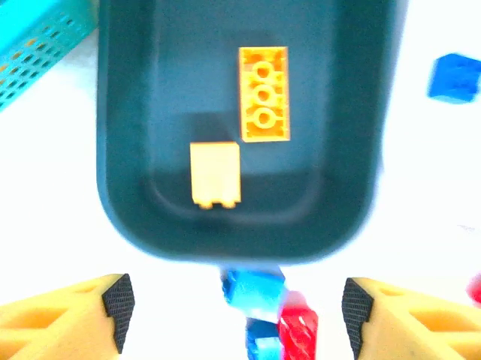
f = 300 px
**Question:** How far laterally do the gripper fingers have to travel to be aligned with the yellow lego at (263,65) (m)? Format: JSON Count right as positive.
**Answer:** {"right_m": 0.017}

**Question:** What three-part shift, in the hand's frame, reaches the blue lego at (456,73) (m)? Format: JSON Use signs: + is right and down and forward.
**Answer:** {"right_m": 0.163, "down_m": -0.050, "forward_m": 0.164}

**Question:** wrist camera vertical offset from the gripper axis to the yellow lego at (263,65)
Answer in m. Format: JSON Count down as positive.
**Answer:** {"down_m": -0.055}

